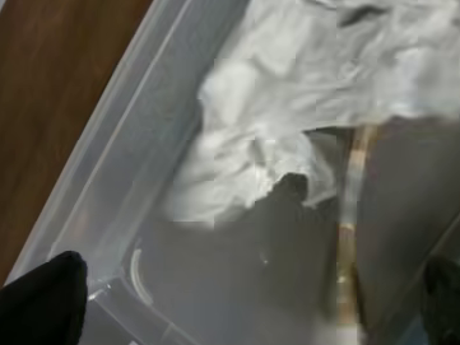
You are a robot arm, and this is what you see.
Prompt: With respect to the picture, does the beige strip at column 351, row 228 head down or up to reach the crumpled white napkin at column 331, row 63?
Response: up

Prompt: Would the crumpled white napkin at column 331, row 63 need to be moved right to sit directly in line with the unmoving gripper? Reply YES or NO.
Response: NO

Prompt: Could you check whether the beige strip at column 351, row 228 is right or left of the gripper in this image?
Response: right

